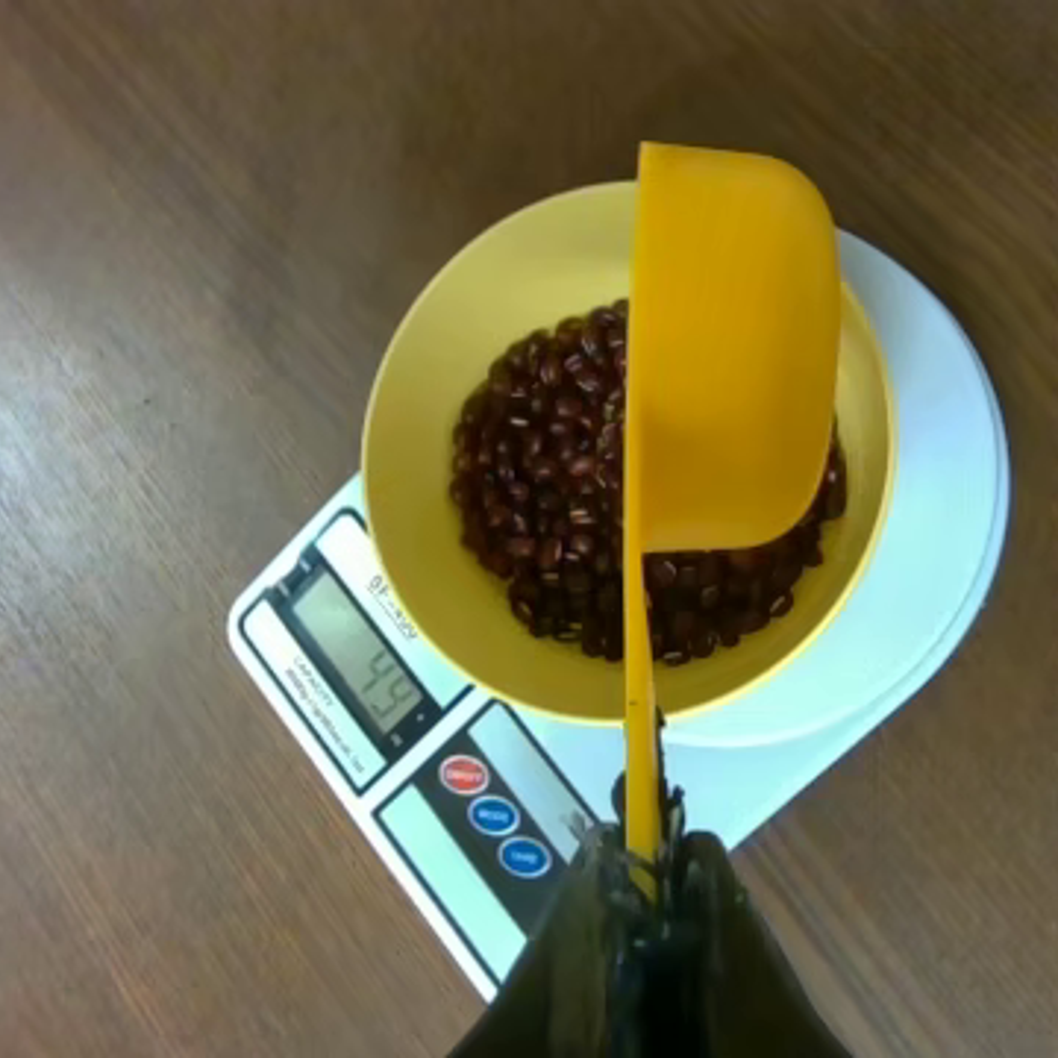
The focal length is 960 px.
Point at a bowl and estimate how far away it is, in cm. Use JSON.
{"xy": [542, 268], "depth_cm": 22.3}
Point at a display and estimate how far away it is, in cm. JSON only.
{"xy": [377, 680], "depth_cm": 28.2}
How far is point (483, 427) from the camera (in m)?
0.242
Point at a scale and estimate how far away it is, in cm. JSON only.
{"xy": [471, 780], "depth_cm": 27.2}
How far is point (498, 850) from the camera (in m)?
0.268
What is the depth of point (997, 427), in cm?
24.6
